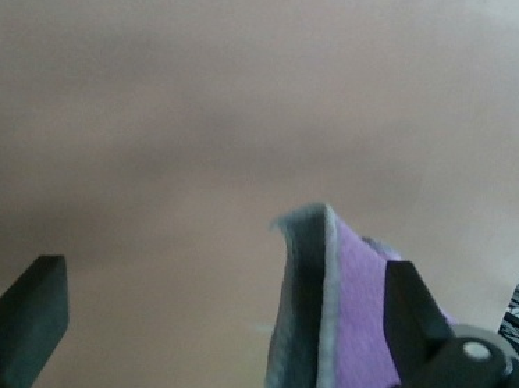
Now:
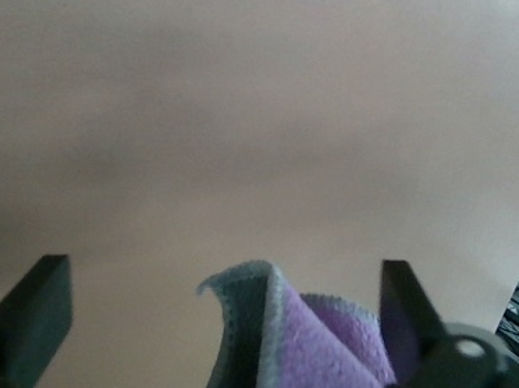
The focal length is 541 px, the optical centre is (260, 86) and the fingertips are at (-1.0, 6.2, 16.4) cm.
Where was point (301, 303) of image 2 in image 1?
[354, 236]
